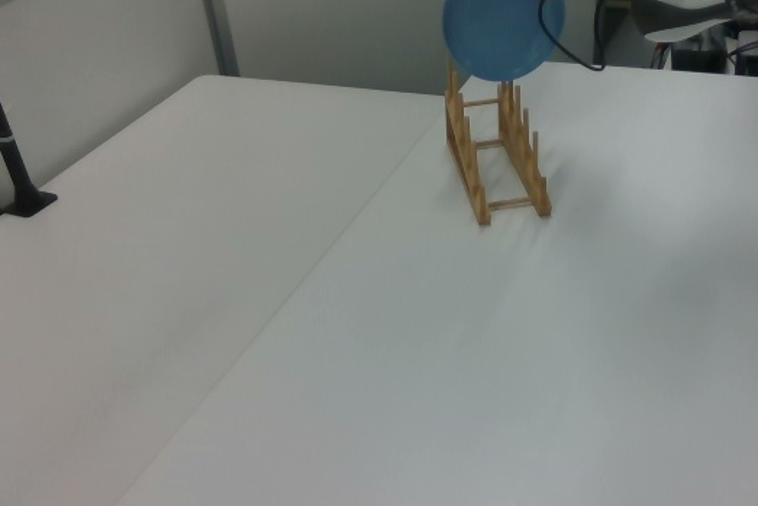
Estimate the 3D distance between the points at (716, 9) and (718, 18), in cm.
1.6
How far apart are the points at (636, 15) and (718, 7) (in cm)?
10.9
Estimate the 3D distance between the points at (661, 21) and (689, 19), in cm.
3.4
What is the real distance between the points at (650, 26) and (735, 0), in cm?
11.7
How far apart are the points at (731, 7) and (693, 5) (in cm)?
5.2
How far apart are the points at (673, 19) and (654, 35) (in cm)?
3.8
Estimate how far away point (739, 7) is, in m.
1.031
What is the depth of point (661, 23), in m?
1.102
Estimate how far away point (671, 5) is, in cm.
108.9
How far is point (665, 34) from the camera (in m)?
1.115
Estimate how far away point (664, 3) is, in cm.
109.2
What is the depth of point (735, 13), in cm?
104.7
